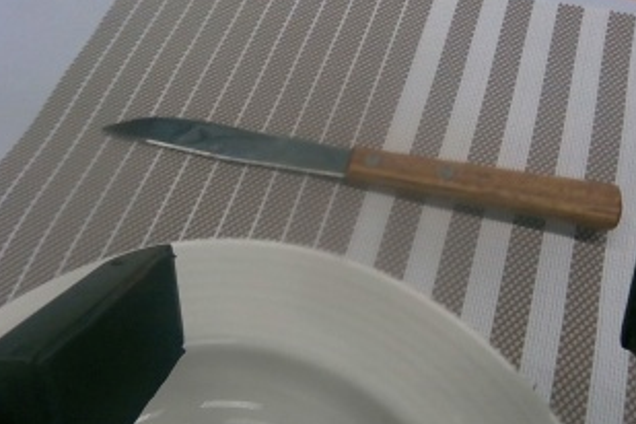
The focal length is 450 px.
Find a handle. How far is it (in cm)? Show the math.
Pixel: (583, 202)
Endpoints: (349, 169), (620, 208)
Apparent size = √((620 − 349)² + (208 − 169)²) = 274 px
Physical size ≈ 9.5 cm
Distance = focal length × physical size ÷ apparent size = 450 × 9.5 ÷ 274 = 15.6 cm
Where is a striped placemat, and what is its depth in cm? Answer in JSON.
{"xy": [515, 81], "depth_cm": 19.2}
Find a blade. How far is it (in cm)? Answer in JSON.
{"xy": [198, 136], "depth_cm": 18.7}
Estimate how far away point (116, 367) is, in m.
0.068
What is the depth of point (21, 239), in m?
0.174
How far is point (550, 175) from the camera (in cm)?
15.8
